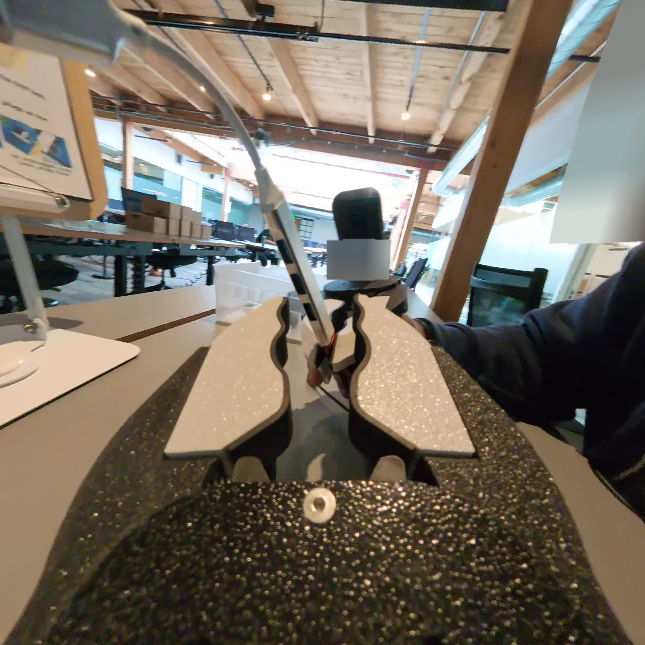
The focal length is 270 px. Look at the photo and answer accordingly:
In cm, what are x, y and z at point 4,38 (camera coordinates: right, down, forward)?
(-8.1, -7.2, 6.9)

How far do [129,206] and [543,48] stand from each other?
3086 millimetres

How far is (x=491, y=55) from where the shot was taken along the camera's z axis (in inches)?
126.11

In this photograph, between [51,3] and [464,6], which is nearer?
[51,3]

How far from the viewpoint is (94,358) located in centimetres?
30.1

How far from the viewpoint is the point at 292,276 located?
0.131 meters

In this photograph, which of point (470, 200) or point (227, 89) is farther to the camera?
point (227, 89)

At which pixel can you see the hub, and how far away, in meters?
(300, 265), 0.128 meters

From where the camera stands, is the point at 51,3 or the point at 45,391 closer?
the point at 51,3

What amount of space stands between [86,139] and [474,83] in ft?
16.888

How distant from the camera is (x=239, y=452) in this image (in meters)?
0.063

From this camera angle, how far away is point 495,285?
3.493ft

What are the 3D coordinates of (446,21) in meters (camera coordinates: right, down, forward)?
(1.322, -3.199, 2.875)

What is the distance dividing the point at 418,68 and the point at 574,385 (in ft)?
16.211

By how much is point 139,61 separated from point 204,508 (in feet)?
23.696

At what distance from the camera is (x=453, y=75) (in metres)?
3.664

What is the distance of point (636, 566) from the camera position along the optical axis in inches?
7.64

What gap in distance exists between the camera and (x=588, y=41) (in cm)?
264.0
